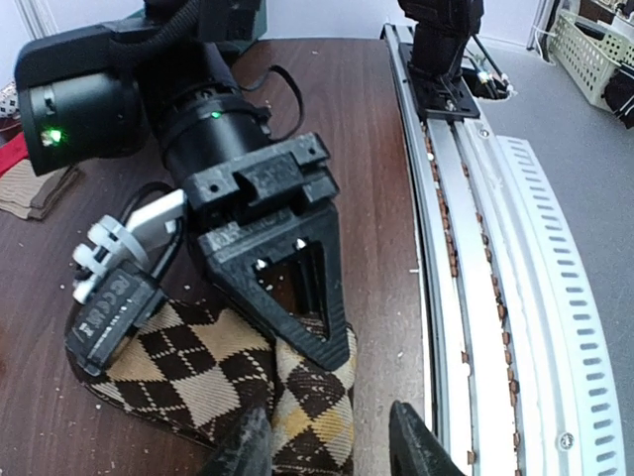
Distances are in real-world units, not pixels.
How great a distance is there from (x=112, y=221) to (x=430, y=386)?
0.596ft

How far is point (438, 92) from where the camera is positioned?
32.1cm

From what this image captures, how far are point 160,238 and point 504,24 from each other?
2.077ft

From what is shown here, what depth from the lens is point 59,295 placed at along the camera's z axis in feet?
0.678

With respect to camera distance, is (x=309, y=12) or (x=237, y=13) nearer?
(x=237, y=13)

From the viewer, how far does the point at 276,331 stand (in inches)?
5.78

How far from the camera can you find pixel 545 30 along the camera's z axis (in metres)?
0.420

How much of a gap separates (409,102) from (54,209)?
39.0 centimetres

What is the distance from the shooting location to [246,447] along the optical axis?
0.224 ft

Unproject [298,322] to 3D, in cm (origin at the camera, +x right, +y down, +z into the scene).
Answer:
(-1.3, 3.4, 15.0)

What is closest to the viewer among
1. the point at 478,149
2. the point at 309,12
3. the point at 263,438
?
the point at 263,438

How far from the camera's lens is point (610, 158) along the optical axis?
0.928ft

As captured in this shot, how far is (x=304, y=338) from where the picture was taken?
15.0cm

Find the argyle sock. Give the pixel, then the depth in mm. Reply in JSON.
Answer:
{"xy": [188, 367], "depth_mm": 163}

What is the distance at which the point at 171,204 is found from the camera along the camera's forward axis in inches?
5.28

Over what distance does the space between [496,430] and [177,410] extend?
0.175m

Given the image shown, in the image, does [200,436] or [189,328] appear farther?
[189,328]

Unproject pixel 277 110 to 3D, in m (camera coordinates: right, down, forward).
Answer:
(-0.050, -0.143, 0.326)

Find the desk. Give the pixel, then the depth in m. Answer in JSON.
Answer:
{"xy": [347, 119], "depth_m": 0.313}
